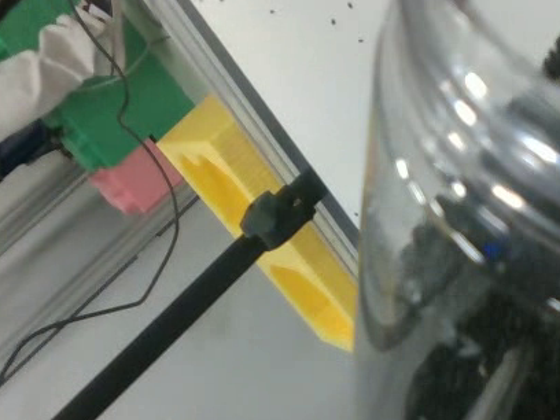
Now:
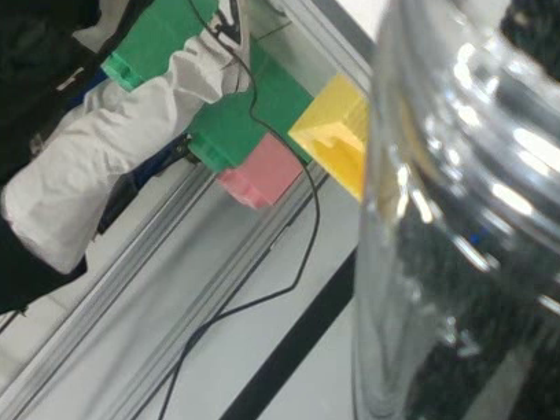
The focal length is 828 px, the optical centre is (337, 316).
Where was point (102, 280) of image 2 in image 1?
out of view
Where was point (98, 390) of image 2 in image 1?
out of view
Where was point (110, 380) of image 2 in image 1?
out of view
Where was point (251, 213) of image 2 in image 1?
[122, 218]
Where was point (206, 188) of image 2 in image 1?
[76, 187]
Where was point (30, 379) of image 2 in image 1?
out of view
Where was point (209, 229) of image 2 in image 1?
[75, 228]
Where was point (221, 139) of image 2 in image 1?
[96, 137]
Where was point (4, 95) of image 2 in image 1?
out of view
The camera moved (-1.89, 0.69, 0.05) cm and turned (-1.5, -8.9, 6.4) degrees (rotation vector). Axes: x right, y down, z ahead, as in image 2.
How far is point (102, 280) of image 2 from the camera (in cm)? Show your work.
In image 1: out of view, so can't triangulate
Depth ≈ 283.1 cm
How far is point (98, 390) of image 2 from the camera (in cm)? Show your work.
In image 1: out of view, so can't triangulate
Depth ≈ 232.8 cm
